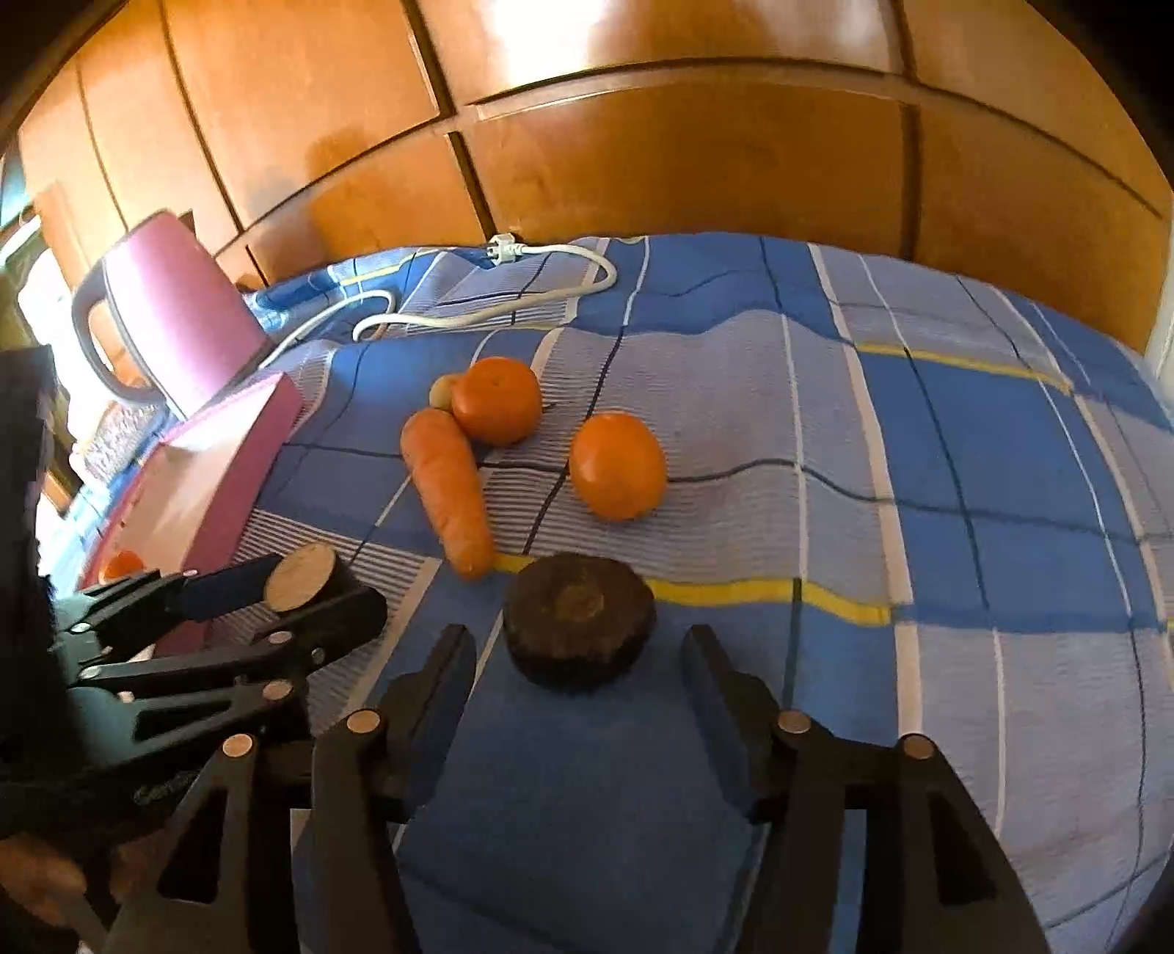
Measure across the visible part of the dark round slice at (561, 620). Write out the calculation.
Real size ≈ 3.8 cm
Opposite edges: (503, 611), (649, 634)
Apparent size = √((649 - 503)² + (634 - 611)²) = 148 px
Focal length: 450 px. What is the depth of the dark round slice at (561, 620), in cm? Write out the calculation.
Distance = focal length · real size / apparent size = 450 · 3.8 / 148 = 11.6 cm
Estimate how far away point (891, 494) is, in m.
0.138
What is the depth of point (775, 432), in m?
0.164
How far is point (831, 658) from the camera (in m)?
0.108
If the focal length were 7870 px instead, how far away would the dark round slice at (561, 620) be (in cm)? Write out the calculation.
Distance = focal length · real size / apparent size = 7870 · 3.8 / 148 = 202.1 cm
